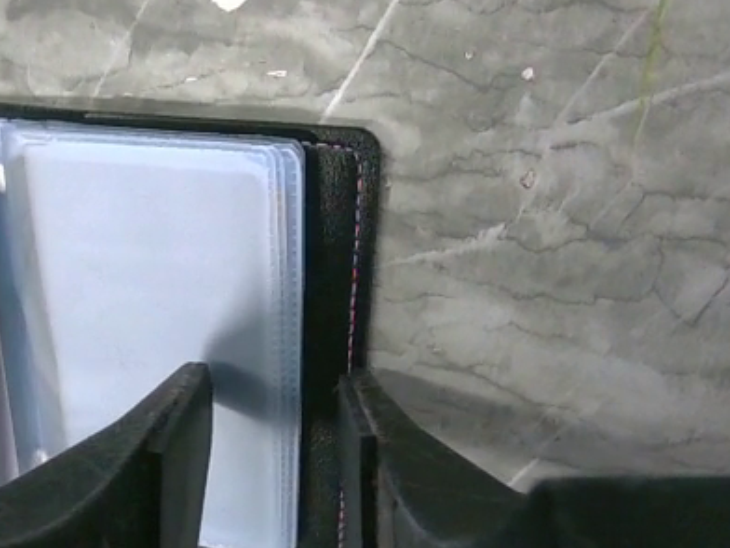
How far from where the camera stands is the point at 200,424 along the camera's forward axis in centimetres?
14.1

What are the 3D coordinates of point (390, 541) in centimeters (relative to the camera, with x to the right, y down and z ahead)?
(0.3, 3.1, 8.4)

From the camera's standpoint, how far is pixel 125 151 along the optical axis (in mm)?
136

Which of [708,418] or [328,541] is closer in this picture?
[708,418]

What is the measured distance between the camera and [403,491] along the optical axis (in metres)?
0.08

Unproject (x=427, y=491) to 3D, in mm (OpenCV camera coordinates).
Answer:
(7, 25, 83)

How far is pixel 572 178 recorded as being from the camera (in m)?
0.13

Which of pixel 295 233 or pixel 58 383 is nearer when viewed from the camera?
pixel 295 233

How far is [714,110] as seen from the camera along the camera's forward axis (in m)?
0.12

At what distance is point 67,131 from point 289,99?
4.4cm

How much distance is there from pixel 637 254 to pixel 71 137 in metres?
0.11

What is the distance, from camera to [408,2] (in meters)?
0.13

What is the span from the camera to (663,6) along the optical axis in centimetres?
12.0

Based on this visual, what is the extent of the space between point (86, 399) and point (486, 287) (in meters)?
0.09

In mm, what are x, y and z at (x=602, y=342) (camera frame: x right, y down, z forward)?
(44, 13, 142)

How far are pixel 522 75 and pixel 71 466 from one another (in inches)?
3.72

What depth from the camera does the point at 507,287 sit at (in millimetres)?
142

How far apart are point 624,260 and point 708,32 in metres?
0.04

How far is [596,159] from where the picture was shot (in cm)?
13.0

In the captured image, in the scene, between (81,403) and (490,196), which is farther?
(81,403)

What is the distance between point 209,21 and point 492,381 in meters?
0.09
